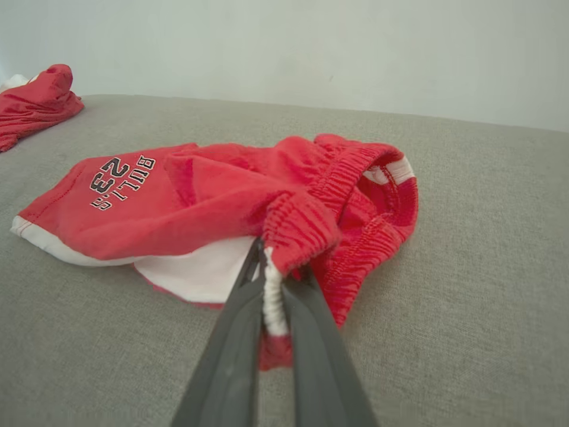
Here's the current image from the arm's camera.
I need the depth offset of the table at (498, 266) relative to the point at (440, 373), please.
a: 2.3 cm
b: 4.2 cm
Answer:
b
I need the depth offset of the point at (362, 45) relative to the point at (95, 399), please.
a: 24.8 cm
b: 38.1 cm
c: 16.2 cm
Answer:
b
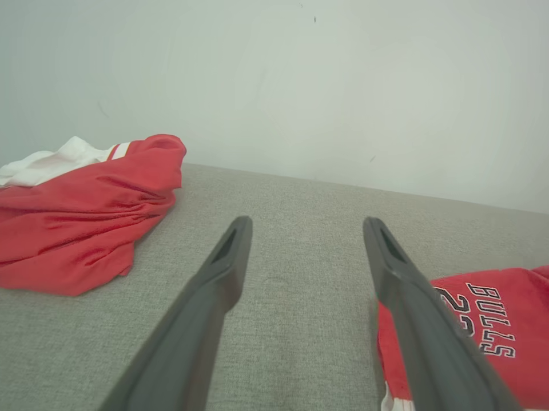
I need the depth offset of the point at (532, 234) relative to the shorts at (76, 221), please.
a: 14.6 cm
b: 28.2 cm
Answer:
a
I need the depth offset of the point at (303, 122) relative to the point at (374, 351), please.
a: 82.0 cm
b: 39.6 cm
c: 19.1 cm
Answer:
b
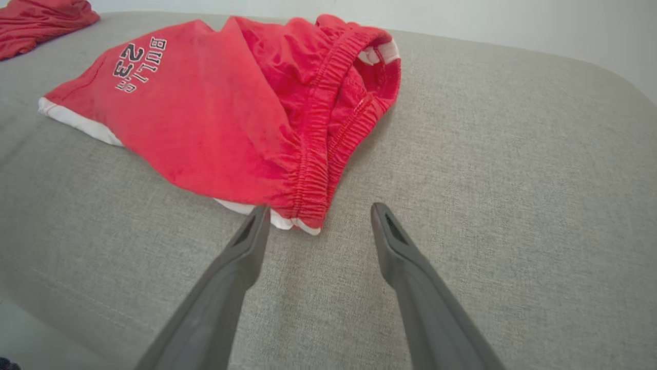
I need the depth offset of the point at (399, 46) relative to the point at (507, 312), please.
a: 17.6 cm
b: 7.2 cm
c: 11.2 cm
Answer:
a
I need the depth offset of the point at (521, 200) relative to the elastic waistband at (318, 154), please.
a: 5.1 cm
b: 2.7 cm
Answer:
b
